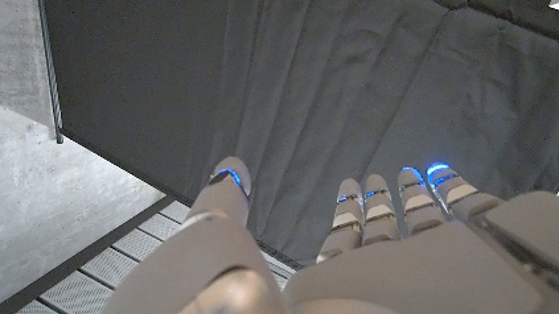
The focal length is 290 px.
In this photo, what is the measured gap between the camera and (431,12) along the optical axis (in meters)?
0.602

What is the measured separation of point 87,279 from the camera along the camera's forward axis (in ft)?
4.933

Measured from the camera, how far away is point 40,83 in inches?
43.63

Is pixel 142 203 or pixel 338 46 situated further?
pixel 142 203

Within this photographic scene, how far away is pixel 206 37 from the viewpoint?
2.692ft

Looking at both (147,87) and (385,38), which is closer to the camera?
(385,38)

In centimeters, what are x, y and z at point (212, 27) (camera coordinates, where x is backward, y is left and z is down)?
(-80.3, 17.5, -31.6)

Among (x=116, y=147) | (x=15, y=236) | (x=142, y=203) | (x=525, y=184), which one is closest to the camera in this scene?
(x=525, y=184)

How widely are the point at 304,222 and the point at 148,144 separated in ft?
1.952

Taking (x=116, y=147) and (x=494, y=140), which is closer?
(x=494, y=140)

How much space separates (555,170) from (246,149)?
2.476 feet

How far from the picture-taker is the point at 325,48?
28.03 inches

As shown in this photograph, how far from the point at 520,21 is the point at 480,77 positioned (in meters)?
0.109

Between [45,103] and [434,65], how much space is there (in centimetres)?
131.5

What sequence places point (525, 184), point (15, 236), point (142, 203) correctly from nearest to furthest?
1. point (525, 184)
2. point (15, 236)
3. point (142, 203)

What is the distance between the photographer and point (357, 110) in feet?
2.381

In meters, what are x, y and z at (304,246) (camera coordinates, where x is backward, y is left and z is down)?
(-0.902, -0.082, 0.257)

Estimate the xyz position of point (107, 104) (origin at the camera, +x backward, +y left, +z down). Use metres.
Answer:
(-1.060, 0.589, -0.164)

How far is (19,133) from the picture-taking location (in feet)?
3.613

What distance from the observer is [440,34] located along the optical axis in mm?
607

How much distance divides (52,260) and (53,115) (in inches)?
27.37

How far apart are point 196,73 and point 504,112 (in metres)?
0.782

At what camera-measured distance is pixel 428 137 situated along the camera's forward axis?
0.673m
